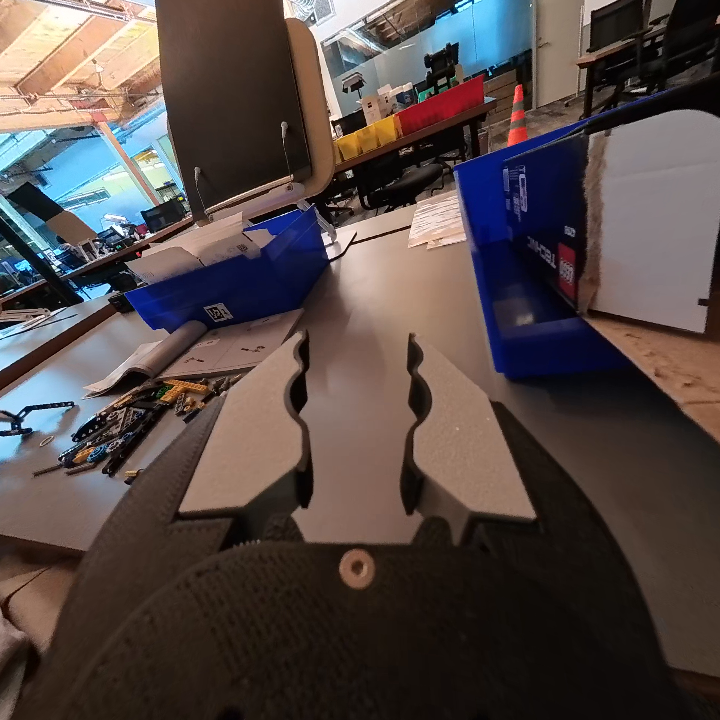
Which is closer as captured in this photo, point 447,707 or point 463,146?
point 447,707

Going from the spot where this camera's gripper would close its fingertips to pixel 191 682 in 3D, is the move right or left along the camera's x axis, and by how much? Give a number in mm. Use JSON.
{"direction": "left", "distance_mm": 22}

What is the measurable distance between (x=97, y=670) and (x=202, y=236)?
0.45 m

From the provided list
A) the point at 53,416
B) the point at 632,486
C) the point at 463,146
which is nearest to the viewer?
the point at 632,486

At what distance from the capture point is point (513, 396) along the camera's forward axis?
0.687 feet

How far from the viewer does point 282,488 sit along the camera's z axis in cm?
6.8

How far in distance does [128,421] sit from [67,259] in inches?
182.92

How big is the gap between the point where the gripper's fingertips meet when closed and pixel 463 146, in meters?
1.81

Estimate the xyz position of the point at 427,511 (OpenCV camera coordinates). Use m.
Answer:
(0.017, 0.037, 0.075)

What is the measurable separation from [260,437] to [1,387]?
1.03 metres

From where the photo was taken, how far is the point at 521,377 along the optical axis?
0.705ft

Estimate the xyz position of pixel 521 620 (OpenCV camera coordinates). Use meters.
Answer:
(0.024, 0.038, 0.044)

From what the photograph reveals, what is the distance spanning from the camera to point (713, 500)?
0.436 feet

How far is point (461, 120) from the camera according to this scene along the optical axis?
4.621 ft

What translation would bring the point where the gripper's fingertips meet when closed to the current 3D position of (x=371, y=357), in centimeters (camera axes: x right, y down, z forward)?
(1.1, 1.2, 15.0)

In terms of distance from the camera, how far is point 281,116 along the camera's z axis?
1.576 feet

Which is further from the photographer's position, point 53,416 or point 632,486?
point 53,416

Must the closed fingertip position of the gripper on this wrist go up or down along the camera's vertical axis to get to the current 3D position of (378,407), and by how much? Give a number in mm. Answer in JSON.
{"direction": "down", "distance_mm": 53}

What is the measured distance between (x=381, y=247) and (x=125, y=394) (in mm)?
463

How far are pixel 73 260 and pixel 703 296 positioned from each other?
4.86 m

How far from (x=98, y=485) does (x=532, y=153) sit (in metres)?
0.47

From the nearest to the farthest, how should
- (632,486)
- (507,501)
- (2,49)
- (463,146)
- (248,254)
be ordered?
(507,501) < (632,486) < (248,254) < (463,146) < (2,49)

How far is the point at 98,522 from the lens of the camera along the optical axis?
253mm

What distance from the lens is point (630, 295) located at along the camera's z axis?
14.1 cm

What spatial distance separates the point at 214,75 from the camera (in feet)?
1.69

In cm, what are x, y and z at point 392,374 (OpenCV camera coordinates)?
(2.9, 1.3, 27.1)

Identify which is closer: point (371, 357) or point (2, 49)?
point (371, 357)
